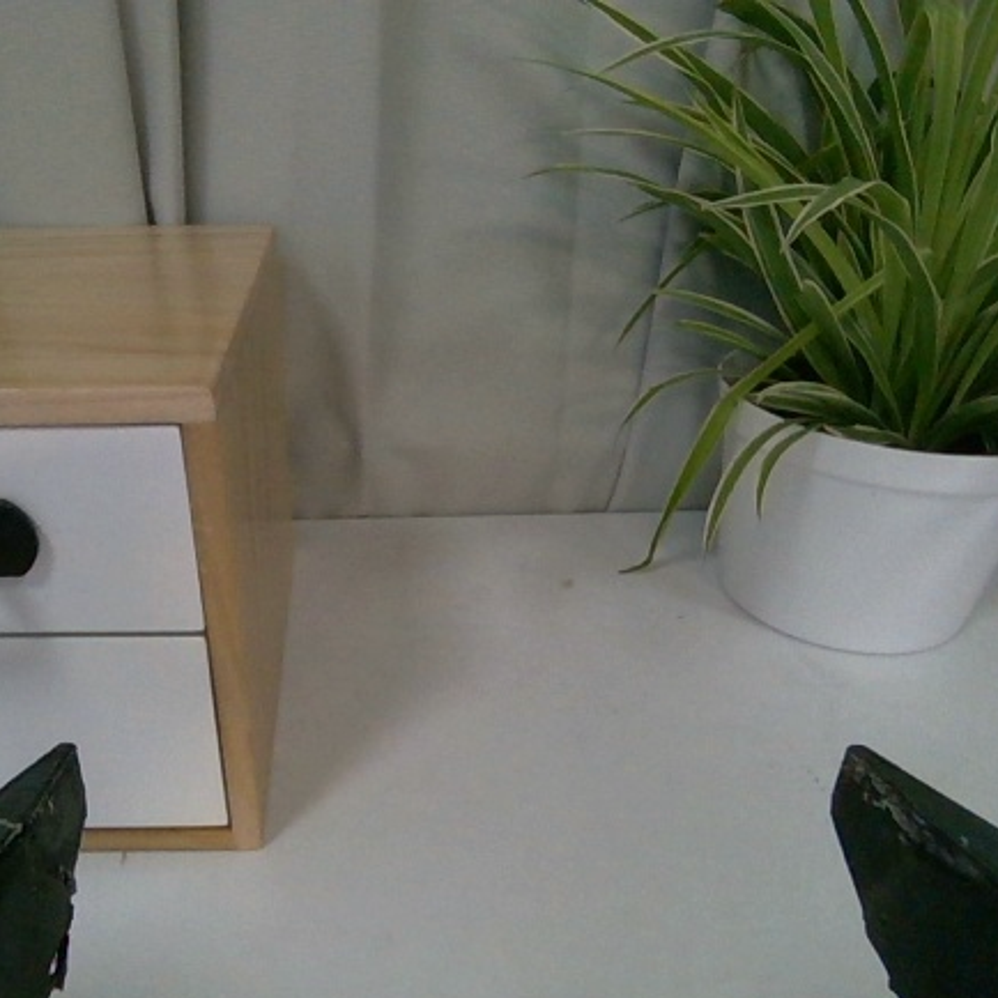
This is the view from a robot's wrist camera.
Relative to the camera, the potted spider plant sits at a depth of 15.6 in.
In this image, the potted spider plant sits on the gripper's right.
